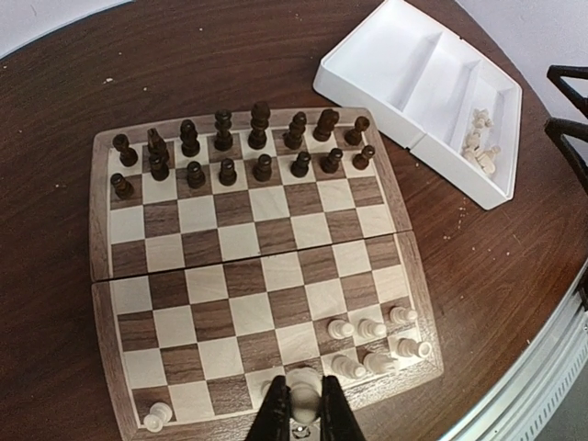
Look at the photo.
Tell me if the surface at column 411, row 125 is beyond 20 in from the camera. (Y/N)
N
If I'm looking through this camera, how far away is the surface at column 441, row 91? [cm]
approximately 39.3 cm
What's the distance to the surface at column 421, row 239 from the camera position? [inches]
approximately 12.3 in
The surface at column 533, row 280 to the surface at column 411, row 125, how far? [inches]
approximately 10.6 in
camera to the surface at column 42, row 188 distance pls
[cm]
approximately 24.0 cm
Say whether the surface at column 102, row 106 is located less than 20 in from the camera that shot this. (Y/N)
Y
